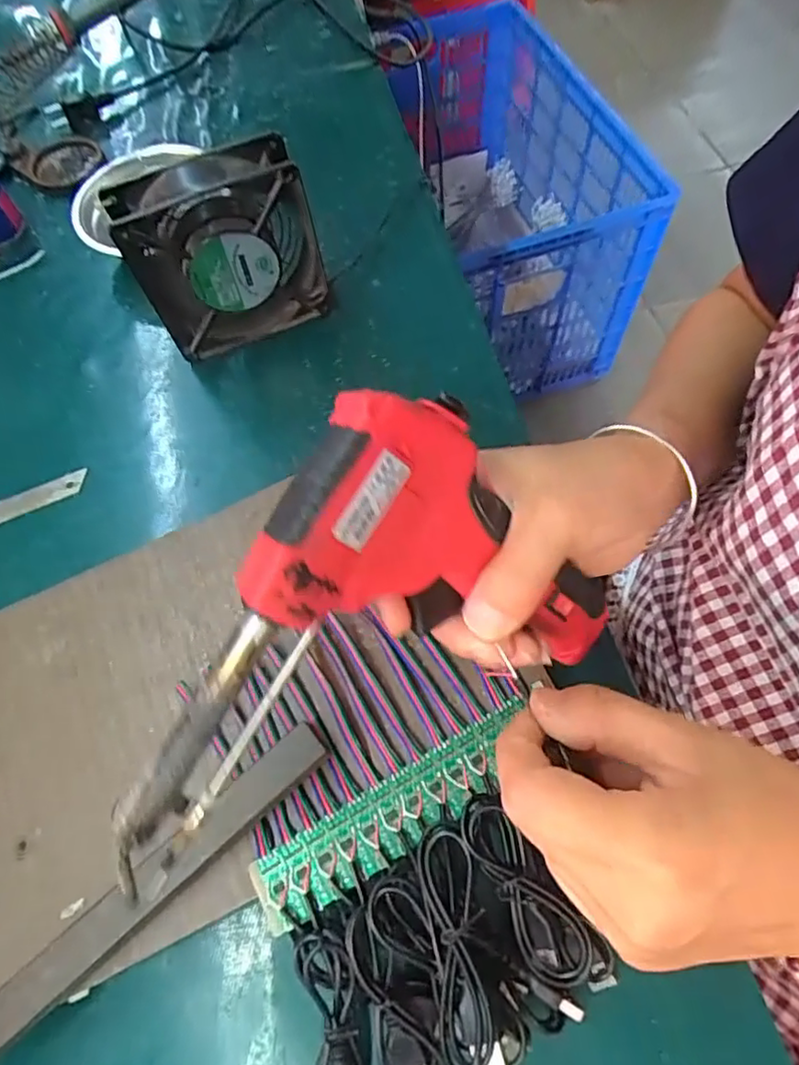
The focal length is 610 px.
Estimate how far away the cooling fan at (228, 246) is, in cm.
42.6
